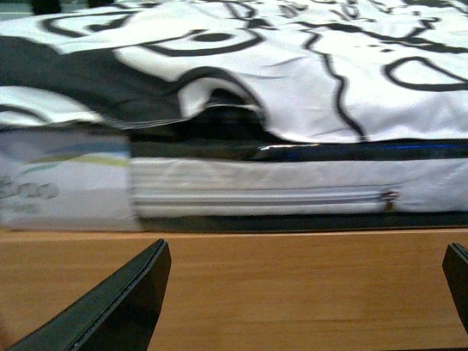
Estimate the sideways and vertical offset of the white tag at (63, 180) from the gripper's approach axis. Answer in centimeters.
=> Left: 17.1 centimeters / down: 6.0 centimeters.
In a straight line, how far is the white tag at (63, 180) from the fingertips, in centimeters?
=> 23.7 centimeters.
